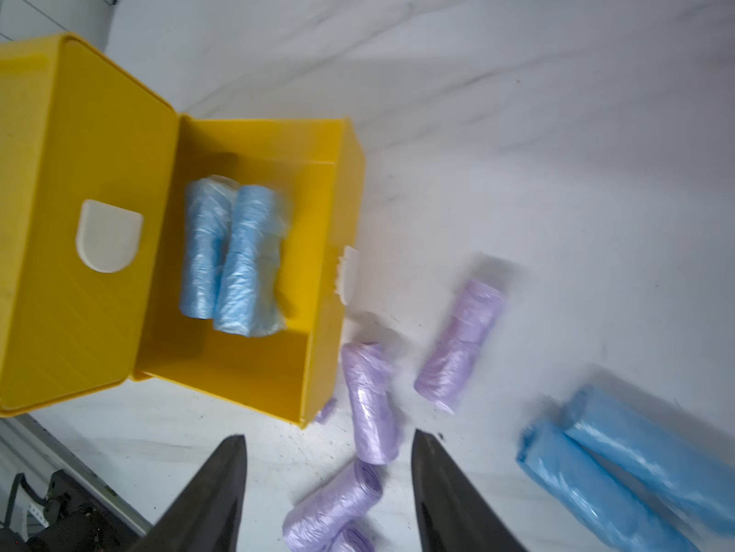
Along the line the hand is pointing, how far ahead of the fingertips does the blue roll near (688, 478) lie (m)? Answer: 0.064
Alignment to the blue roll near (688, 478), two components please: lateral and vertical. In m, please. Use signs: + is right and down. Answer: (+0.233, +0.111)
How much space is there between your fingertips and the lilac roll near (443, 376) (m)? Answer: 0.190
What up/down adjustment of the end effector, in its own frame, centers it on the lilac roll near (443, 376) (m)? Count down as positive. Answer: +0.096
